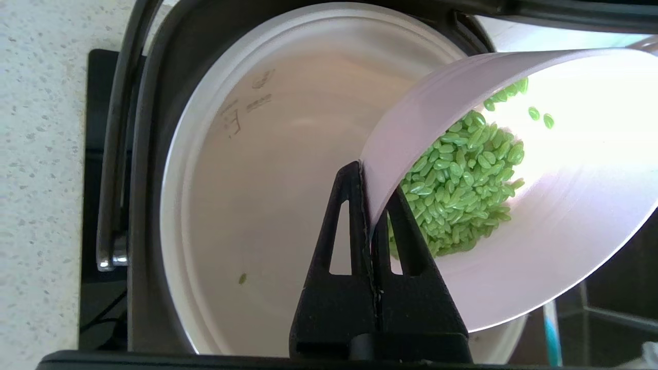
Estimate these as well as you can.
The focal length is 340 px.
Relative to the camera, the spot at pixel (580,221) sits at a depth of 0.160 metres.
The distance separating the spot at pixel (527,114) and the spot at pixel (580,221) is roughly 0.058 metres.
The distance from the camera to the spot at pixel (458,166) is 0.162 metres.
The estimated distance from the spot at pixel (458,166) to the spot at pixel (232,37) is 0.142 metres.
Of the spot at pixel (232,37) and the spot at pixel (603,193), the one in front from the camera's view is the spot at pixel (603,193).
